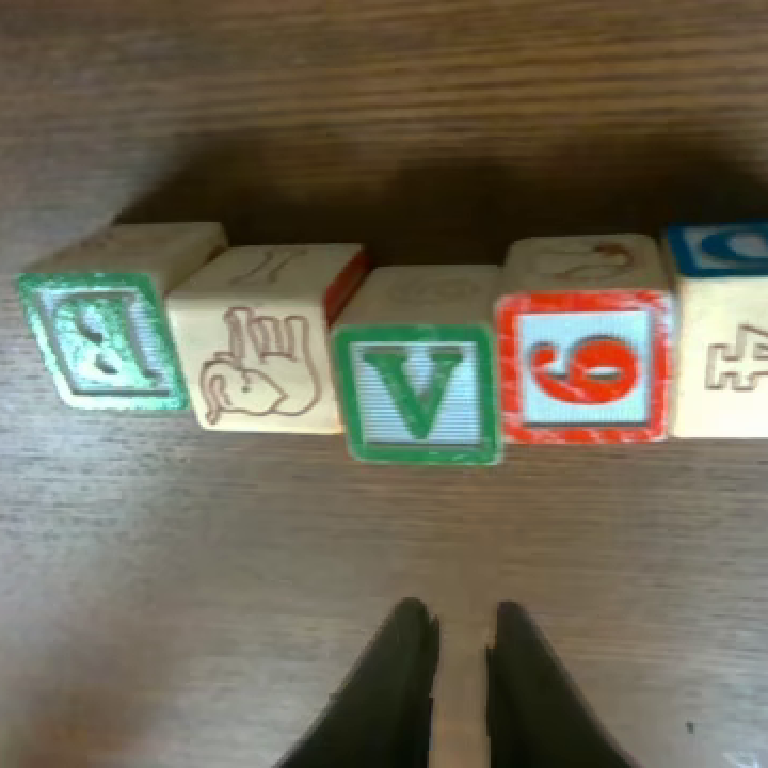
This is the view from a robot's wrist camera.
1. How much distance separates the camera from the red-digit block at pixel (583, 306)?
Maybe 11.4 centimeters.
2. Is the red-digit block at pixel (583, 306) small enough across to fit a 1.4 centimeters opening? True or false?
false
